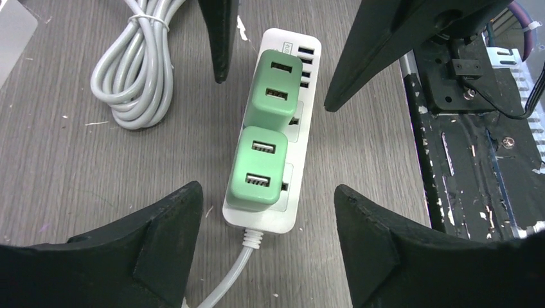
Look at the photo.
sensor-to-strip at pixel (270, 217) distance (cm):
17.9
